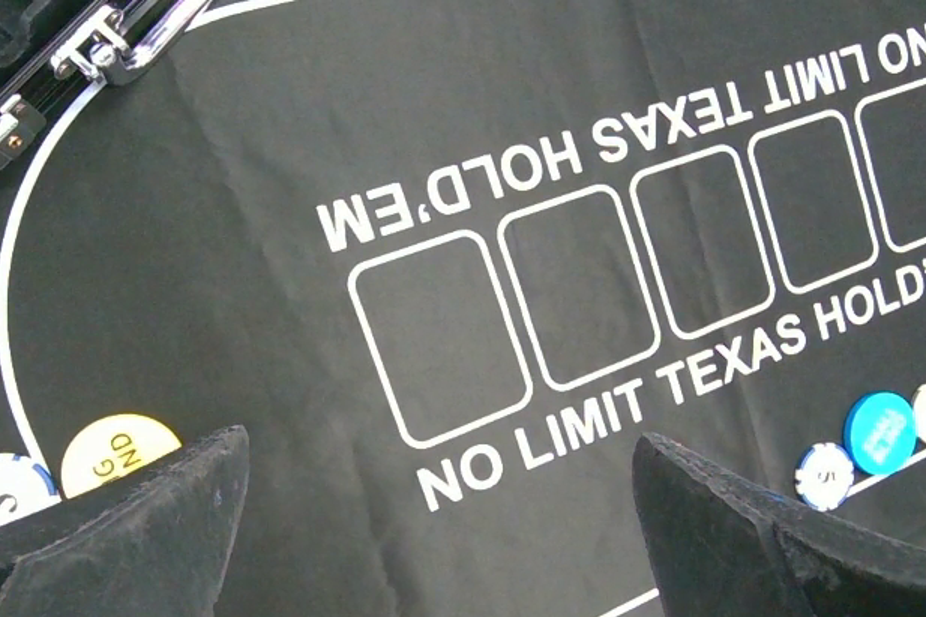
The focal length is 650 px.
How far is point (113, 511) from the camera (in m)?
0.094
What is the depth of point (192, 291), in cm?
28.9
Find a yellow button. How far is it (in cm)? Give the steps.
Position in the image: (125, 442)
Edges: (61, 470), (162, 424)
Apparent size = √((162 - 61)² + (470 - 424)²) = 111 px
Physical size ≈ 4.5 cm
Depth = focal length × physical size / apparent size = 650 × 4.5 / 111 = 26.4 cm
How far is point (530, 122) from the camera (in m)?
0.326
